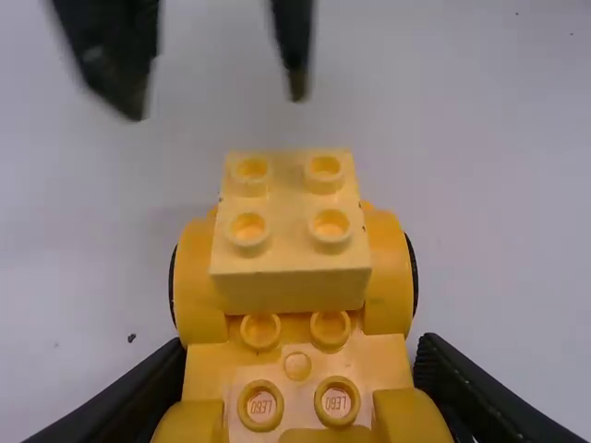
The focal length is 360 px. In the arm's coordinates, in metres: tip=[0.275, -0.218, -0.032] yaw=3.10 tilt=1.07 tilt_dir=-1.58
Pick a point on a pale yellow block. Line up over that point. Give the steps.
Pale yellow block: at (291, 291)
Where the gripper would land: (305, 355)
Gap right in the picture ≈ 0.000 m
Gap up in the picture ≈ 0.006 m
Picture right, in the arm's axes = (cos(yaw), sin(yaw)) = (cos(3.10), sin(3.10)) = (-0.999, 0.042)
Picture up, in the arm's axes = (-sin(yaw), cos(yaw)) = (-0.042, -0.999)
Move = gap right × picture right + gap up × picture up = 0.000 × (-0.999, 0.042) + 0.006 × (-0.042, -0.999) = (0.000, -0.006) m
New position = tip + move = (0.275, -0.218) + (0.000, -0.006) = (0.275, -0.224) m
Length of the move = √(0.000² + (-0.006)²) = 0.006 m
Lined up already (within 0.02 m)? 0.006 < 0.02, so yes
